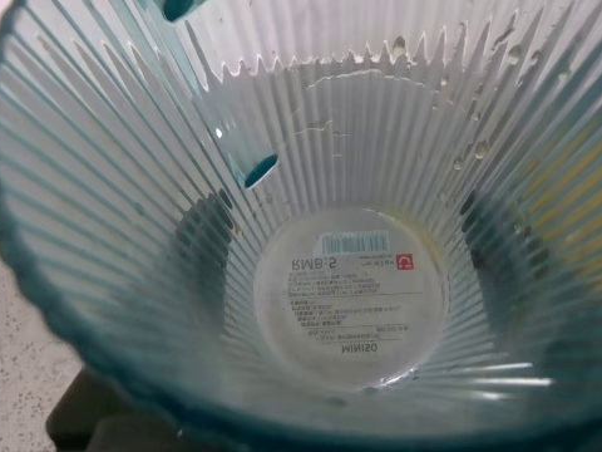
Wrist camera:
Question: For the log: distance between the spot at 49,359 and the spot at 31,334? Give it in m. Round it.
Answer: about 0.03 meters

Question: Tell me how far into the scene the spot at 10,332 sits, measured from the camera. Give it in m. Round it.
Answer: about 0.38 meters

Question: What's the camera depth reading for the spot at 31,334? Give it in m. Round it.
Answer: about 0.37 meters

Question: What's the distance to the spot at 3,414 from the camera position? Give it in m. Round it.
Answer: about 0.35 meters

